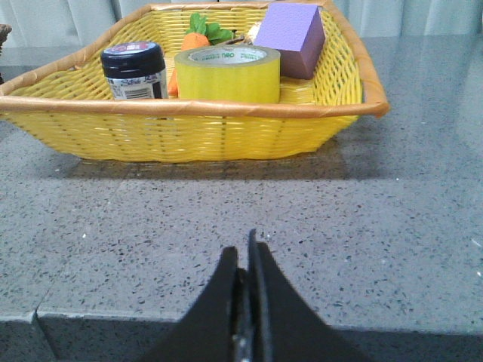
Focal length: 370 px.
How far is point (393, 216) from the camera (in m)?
0.238
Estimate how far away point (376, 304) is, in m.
0.182
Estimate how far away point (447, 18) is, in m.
0.671
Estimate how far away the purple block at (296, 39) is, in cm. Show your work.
Physical size: about 8.1 cm
Edge pixels: (259, 26), (322, 48)
Apparent size = sqrt((322 - 259)^2 + (48 - 26)^2) = 67 px
Distance from the camera = focal length * physical size / apparent size = 370 * 8.1 / 67 = 44.7 cm
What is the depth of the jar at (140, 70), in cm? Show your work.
Physical size: about 4.7 cm
Edge pixels: (103, 72), (165, 69)
Apparent size = sqrt((165 - 103)^2 + (72 - 69)^2) = 62 px
Distance from the camera = focal length * physical size / apparent size = 370 * 4.7 / 62 = 28.0 cm
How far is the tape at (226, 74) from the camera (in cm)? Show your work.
Physical size: about 10.1 cm
Edge pixels: (175, 71), (279, 73)
Apparent size = sqrt((279 - 175)^2 + (73 - 71)^2) = 104 px
Distance from the camera = focal length * physical size / apparent size = 370 * 10.1 / 104 = 35.9 cm
